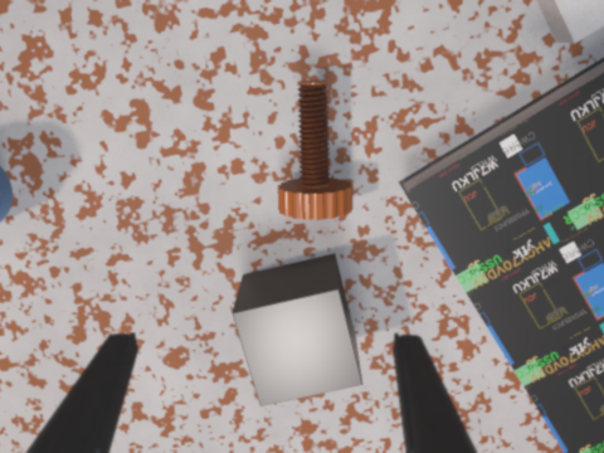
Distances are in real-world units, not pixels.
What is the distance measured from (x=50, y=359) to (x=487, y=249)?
0.842 feet

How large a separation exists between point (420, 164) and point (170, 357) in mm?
182

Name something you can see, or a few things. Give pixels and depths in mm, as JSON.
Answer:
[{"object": "bolt", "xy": [315, 183], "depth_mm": 329}, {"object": "block", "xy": [297, 330], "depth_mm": 323}, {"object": "book", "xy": [583, 249], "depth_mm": 339}]

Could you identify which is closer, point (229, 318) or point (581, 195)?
point (581, 195)

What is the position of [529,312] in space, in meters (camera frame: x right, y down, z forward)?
(0.120, 0.045, 0.349)

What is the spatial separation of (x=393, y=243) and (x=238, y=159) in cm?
9.7

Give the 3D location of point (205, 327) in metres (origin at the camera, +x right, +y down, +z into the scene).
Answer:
(-0.056, 0.058, 0.382)

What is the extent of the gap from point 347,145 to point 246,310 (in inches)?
4.03

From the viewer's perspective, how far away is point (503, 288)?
0.345m

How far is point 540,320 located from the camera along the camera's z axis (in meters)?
0.350

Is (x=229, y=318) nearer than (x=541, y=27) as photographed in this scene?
No

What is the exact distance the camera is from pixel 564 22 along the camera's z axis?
0.307 m

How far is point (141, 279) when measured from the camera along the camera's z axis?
37.4 centimetres

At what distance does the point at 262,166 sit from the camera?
0.354 meters

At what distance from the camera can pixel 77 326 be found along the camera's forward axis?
15.08 inches

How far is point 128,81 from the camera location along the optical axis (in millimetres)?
343

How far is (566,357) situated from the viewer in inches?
14.03
